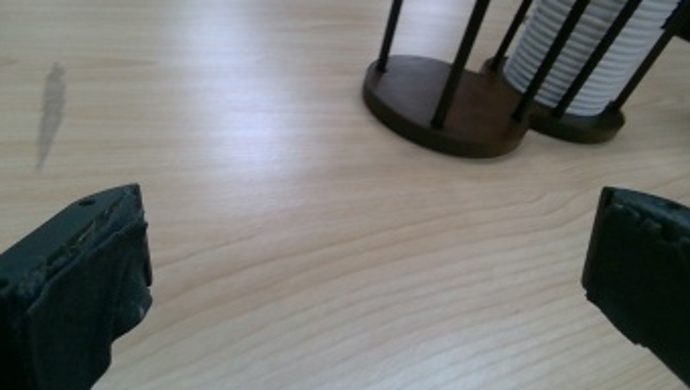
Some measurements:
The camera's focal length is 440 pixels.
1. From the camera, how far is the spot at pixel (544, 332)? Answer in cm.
Depth: 17.5 cm.
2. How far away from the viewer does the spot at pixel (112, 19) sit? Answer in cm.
The camera is 28.7 cm from the spot at pixel (112, 19).
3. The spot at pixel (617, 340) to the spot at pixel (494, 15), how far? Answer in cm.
About 41.5 cm, straight-line.
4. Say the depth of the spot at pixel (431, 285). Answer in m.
Estimated at 0.180 m.
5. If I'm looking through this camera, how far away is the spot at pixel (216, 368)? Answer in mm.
Close to 133 mm.
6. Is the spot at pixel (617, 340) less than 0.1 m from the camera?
nope
